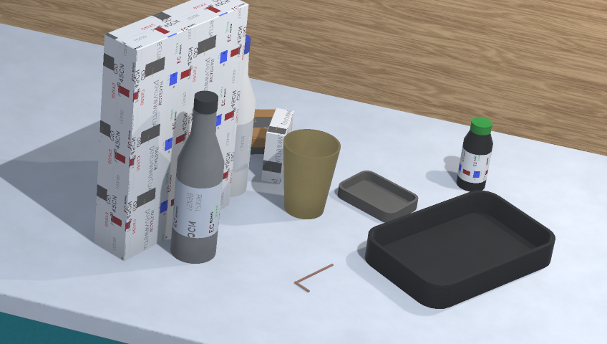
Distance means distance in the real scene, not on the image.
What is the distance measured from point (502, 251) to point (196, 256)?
420 millimetres

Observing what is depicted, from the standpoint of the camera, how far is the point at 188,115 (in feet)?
7.039

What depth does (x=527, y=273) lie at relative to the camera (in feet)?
7.330

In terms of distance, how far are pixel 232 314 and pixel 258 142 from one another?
398 mm

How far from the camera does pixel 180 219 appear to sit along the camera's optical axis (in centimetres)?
214.8

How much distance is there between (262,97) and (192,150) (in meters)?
0.492

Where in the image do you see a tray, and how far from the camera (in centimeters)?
(377, 196), 236.2 centimeters

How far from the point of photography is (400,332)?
6.868ft

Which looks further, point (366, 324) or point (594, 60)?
point (594, 60)

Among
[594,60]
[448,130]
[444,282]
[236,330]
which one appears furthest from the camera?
[594,60]

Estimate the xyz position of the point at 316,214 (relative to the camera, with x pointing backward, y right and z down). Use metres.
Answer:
(-2.297, 0.018, 0.058)

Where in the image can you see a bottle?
[475, 155]

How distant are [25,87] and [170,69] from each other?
20.44 inches

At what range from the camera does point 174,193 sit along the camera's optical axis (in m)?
2.191

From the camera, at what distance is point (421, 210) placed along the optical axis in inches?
89.66

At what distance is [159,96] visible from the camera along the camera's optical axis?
2081 millimetres

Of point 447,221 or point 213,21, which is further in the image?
point 447,221

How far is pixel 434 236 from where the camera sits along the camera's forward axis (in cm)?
228.7

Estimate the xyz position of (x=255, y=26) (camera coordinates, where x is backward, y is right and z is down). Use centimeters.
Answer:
(-285.4, -8.1, -24.7)
